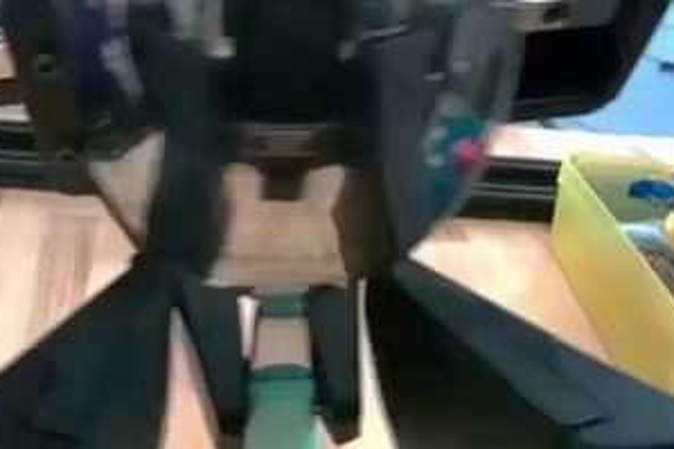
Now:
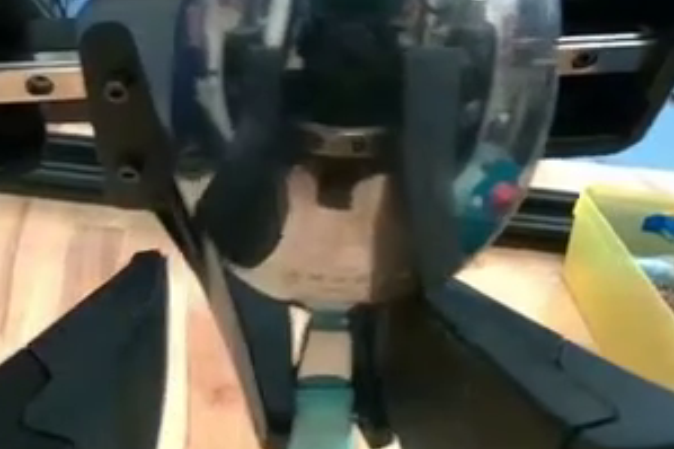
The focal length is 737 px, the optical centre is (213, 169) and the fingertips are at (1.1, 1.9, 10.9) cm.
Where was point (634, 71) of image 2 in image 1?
[606, 24]
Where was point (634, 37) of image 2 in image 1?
out of view
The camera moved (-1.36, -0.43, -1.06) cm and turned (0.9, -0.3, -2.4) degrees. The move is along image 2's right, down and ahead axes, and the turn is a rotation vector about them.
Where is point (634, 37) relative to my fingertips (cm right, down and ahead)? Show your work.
Same point in image 1: out of view, so can't triangulate
Estimated depth ≈ 15.7 cm
Right of the camera = (x − centre x) × depth / focal length = (634 − 213) × 15.7 / 737 = 9.0 cm
Down from the camera = (y − centre y) × depth / focal length = (37 − 169) × 15.7 / 737 = -2.8 cm
From the fingertips = (right, down, depth) − fingertips = (9.0, -2.8, 15.7) − (1.1, 1.9, 10.9) = (7.9, -4.7, 4.8) cm
Would closing now pinch that exact spot? no
